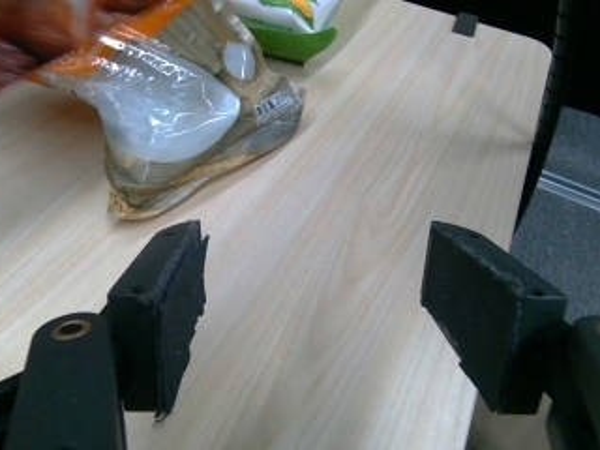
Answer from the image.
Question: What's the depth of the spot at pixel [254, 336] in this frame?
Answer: 0.181 m

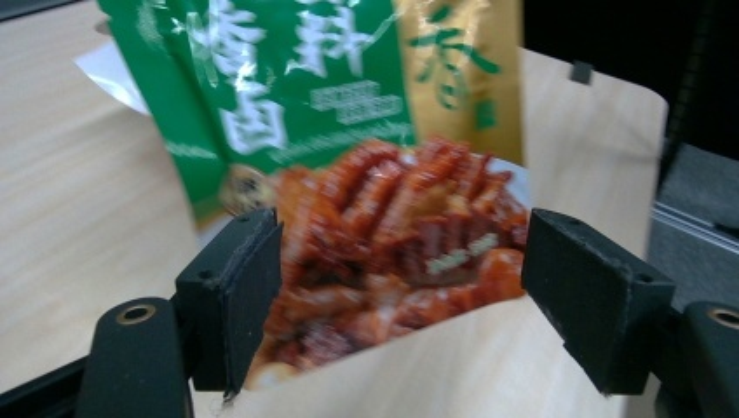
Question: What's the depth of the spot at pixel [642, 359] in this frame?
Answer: 0.070 m

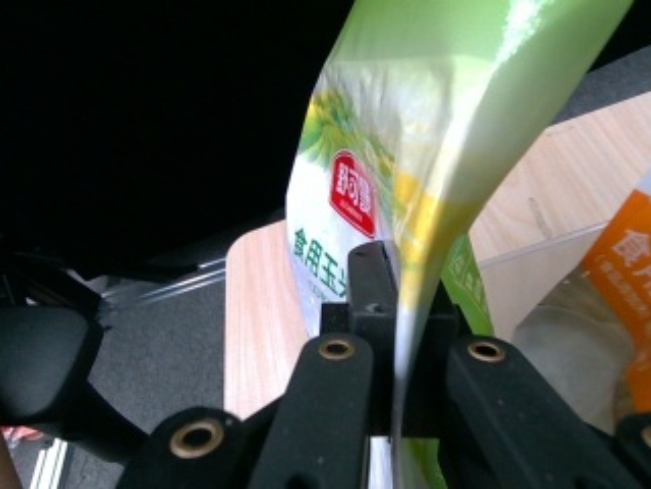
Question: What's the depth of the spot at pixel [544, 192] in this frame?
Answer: 0.322 m

